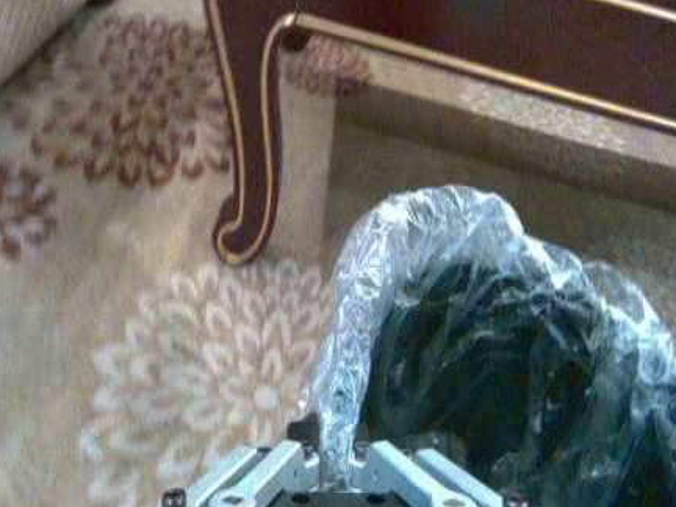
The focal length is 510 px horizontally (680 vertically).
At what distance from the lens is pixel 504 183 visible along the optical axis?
1.141m

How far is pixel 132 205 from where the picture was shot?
2.722ft

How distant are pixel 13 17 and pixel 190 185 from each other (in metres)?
0.391

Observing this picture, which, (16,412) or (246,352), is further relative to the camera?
(246,352)

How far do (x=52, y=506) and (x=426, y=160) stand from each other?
868 mm

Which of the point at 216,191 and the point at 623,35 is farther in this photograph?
the point at 216,191

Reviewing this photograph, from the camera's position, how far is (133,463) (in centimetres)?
56.5

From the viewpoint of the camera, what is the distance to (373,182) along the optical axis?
1038mm

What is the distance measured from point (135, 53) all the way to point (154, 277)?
0.572 m

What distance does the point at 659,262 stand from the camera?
1082 millimetres

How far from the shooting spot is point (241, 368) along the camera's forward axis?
2.237 feet

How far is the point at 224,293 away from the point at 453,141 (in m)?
0.677

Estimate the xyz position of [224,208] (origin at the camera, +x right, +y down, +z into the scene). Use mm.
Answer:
(-177, -52, 774)

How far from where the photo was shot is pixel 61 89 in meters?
0.986

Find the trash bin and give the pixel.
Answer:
(529,388)

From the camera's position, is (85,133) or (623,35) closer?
(623,35)

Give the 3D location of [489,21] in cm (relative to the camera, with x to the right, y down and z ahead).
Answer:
(17.6, -20.6, 61.5)

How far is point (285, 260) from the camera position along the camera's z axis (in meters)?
0.834
